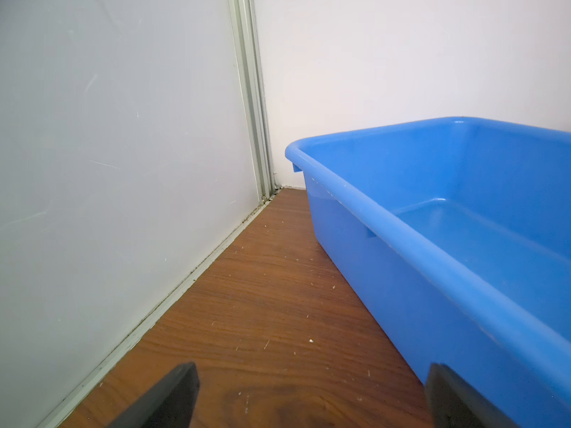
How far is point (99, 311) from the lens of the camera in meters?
0.269

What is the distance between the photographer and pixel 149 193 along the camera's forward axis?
1.031ft

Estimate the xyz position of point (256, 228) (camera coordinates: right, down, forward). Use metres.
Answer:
(-0.046, 0.024, 0.405)

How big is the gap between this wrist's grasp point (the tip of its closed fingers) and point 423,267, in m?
0.068

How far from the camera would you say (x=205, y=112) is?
391 millimetres

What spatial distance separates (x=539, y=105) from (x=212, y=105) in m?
0.488

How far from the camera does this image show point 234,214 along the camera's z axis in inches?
18.60

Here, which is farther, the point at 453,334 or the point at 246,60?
the point at 246,60

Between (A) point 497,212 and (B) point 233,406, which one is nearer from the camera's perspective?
(B) point 233,406

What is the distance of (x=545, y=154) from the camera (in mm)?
265

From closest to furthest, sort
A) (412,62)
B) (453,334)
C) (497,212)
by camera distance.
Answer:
(453,334) < (497,212) < (412,62)

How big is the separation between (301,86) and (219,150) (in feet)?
0.625

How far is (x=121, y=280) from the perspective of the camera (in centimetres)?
28.9

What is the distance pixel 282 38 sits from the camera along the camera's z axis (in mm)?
442

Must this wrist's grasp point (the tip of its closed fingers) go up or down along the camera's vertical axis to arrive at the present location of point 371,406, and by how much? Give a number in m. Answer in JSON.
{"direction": "down", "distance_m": 0.078}

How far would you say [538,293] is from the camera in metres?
0.222

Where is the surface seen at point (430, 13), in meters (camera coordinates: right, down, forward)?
(0.207, -0.264, 0.340)

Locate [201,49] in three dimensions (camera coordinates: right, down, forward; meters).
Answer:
(-0.118, -0.220, 0.376)

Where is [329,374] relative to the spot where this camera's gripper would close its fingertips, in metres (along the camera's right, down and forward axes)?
(0.029, 0.069, 0.100)

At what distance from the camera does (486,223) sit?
33.0cm

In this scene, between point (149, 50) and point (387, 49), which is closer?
point (149, 50)

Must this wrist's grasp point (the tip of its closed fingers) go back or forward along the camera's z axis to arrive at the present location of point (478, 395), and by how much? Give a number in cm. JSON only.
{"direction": "back", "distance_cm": 2.6}

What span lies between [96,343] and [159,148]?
0.715 ft

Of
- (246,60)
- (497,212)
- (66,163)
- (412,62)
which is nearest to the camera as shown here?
(66,163)

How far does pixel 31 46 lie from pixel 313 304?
0.316 m

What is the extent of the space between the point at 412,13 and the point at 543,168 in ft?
0.871

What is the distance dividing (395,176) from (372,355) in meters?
0.261
